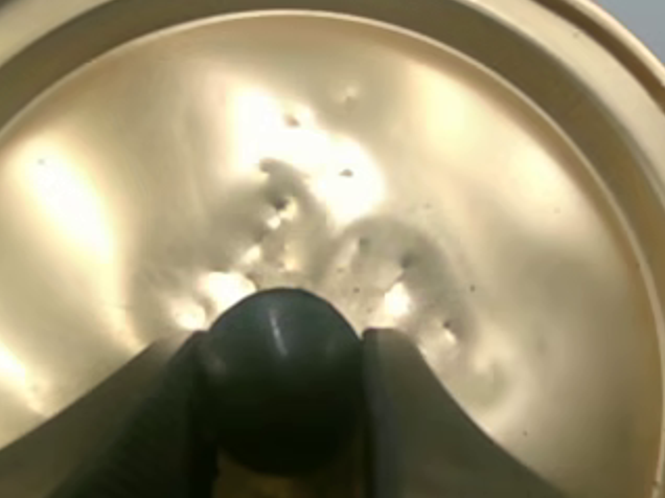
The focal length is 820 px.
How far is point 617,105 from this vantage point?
14.9cm

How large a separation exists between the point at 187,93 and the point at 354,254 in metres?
0.04

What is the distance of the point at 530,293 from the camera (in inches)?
6.12

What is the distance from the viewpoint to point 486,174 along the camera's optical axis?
0.16 m

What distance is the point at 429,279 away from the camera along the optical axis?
0.15 meters

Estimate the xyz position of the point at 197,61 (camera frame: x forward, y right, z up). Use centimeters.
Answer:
(15.6, -2.6, 3.6)

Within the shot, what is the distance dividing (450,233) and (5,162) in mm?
85

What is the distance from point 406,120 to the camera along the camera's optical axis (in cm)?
15.6

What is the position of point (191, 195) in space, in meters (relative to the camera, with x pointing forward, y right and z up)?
(0.153, -0.026, 0.010)

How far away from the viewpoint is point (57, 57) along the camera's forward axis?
0.500 ft

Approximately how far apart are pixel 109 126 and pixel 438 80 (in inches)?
2.50

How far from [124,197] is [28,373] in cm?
3.5

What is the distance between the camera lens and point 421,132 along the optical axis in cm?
15.6

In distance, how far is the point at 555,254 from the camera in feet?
0.51

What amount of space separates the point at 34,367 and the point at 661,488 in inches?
4.61

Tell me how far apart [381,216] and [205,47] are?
1.86 inches

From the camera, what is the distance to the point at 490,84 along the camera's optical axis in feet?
0.52

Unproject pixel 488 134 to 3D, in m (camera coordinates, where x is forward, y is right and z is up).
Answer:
(0.157, 0.031, 0.022)
